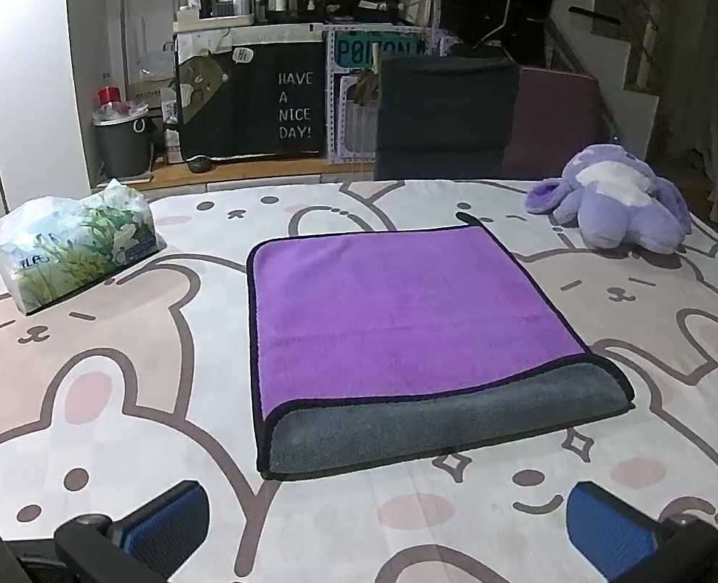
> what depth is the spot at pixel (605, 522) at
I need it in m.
Approximately 0.11 m
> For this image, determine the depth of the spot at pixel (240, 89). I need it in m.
Approximately 2.10 m
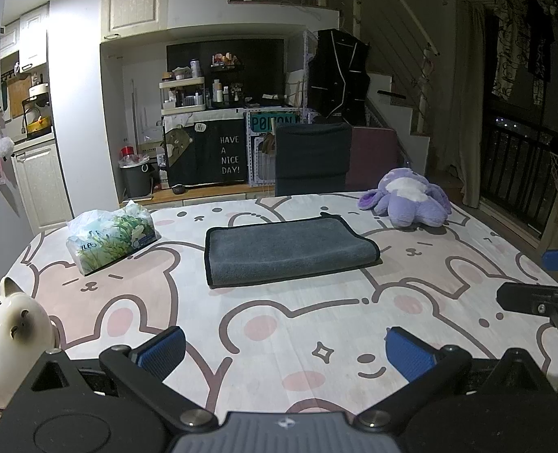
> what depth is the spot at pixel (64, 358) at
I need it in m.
Approximately 0.07 m
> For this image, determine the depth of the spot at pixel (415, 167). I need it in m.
Approximately 2.52 m
